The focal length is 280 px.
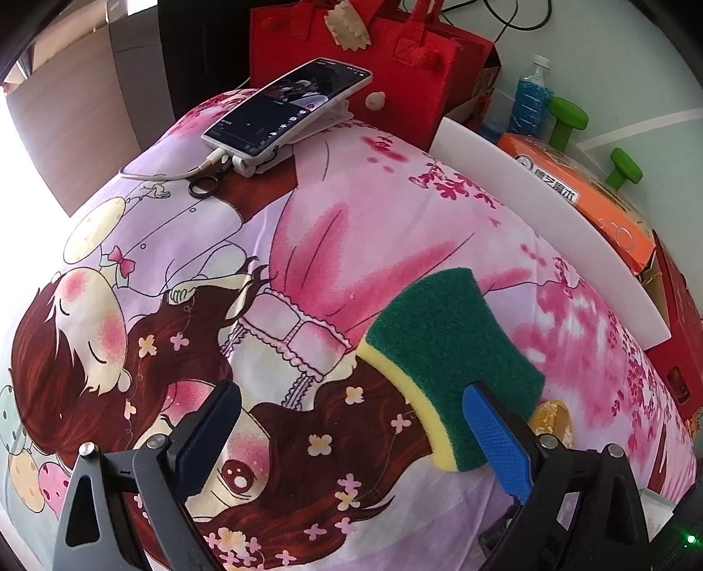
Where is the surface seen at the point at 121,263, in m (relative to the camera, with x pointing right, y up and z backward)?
(-0.146, 0.017, -0.132)

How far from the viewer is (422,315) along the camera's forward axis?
131mm

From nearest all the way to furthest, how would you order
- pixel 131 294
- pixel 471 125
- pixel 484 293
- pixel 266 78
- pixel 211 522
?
pixel 211 522, pixel 131 294, pixel 484 293, pixel 266 78, pixel 471 125

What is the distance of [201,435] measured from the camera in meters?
0.070

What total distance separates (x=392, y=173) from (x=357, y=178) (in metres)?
0.032

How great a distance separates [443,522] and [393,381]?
0.299 feet

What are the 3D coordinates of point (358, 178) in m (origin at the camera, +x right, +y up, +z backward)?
(0.006, 0.087, -0.212)

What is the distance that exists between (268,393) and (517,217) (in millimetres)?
262

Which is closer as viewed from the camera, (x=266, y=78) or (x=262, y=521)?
(x=262, y=521)

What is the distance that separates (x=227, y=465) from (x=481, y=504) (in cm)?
14.5

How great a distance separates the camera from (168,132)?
22.5 cm

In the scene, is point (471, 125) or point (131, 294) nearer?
point (131, 294)

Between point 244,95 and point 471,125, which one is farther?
point 471,125

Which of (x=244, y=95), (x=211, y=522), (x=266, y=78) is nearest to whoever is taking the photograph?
(x=211, y=522)

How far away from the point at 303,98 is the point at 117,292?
0.695ft

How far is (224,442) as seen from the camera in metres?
0.085

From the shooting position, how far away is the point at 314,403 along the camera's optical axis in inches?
5.13

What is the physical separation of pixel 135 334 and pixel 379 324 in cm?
13.7

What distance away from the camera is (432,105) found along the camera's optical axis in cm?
23.4

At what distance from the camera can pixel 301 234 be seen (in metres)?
0.177

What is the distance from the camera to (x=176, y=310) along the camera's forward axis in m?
0.135

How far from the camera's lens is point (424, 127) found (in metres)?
0.259

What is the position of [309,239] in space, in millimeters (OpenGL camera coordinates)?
(-27, 30, -177)
